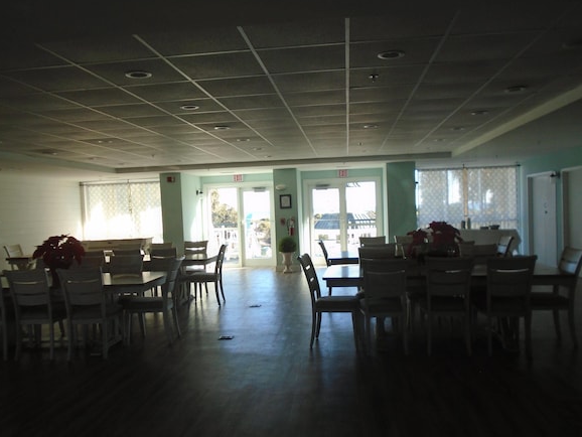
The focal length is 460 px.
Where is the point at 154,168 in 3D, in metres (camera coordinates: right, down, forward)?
(-3.24, -1.18, 11.02)

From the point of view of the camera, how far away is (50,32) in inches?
110

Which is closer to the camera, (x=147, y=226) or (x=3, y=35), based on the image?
(x=3, y=35)

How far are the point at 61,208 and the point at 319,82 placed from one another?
10.3 m

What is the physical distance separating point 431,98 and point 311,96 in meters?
1.36

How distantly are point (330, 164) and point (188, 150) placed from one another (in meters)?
3.91

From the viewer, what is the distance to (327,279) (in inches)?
186

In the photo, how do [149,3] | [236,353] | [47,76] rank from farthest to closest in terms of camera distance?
1. [236,353]
2. [47,76]
3. [149,3]

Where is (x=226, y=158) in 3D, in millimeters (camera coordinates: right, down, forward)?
(-1366, -1261, 9728)

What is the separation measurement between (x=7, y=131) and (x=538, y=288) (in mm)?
7298

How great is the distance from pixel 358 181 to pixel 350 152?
107 inches

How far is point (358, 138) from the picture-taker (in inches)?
310

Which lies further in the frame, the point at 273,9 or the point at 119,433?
the point at 119,433

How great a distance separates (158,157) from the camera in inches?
366

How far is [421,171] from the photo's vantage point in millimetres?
12054

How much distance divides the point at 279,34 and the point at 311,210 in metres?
9.59

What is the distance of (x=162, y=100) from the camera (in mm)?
4775

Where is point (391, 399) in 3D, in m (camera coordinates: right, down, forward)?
(0.76, 1.36, 3.42)

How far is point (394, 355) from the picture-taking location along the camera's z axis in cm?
443

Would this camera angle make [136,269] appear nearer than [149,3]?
No

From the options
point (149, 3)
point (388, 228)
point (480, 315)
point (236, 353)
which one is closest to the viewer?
point (149, 3)

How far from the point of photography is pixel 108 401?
3.65 metres

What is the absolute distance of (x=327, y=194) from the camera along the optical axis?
12615mm
